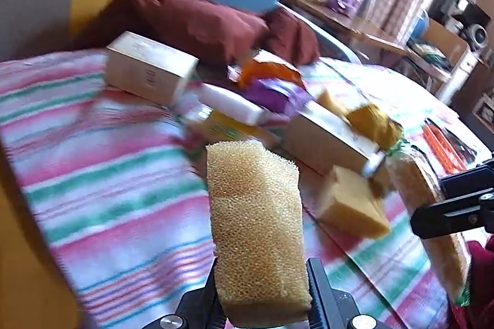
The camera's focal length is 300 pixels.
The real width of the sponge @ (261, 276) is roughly 0.029 metres.
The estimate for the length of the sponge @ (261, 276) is 0.064 metres.
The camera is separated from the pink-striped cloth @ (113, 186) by 0.228 metres.
